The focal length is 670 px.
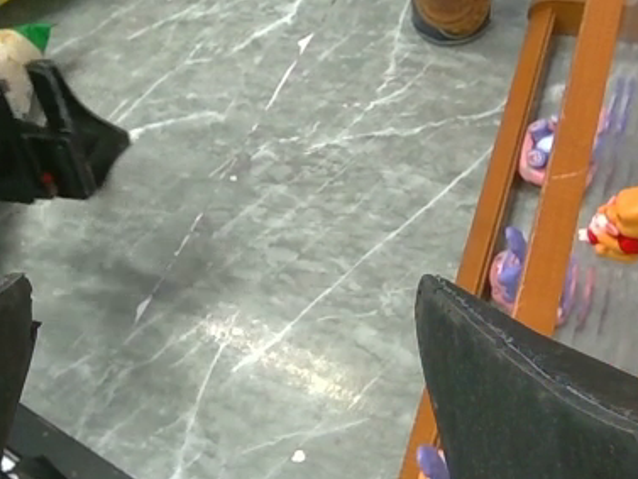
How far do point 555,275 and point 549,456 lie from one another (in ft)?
0.90

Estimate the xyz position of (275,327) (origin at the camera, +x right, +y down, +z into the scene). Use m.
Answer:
(-0.035, 0.069, 0.526)

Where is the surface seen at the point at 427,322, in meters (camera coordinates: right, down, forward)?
(0.022, 0.017, 0.143)

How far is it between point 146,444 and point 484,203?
315mm

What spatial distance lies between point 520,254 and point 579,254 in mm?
78

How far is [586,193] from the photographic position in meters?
0.38

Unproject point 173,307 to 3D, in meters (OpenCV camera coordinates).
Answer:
(-0.121, 0.056, 0.547)

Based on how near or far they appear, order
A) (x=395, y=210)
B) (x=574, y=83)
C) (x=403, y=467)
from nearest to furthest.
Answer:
(x=574, y=83) → (x=403, y=467) → (x=395, y=210)

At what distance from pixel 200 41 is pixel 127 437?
39.6 centimetres

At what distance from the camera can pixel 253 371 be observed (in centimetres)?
51.3

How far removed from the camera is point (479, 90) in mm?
590

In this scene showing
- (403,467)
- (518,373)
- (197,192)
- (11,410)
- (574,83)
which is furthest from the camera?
(197,192)

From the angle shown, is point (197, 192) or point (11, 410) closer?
point (11, 410)

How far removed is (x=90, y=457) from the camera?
0.51m

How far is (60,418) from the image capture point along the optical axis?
52.1 centimetres

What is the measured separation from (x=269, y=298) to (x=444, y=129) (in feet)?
0.68

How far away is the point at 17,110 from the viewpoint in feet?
1.45

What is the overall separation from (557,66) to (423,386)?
11.82 inches

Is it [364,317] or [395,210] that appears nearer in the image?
[364,317]

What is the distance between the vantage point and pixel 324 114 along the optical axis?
0.61m

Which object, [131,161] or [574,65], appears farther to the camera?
[131,161]

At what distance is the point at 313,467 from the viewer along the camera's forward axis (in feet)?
1.56

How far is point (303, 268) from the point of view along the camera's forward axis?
54.4 centimetres
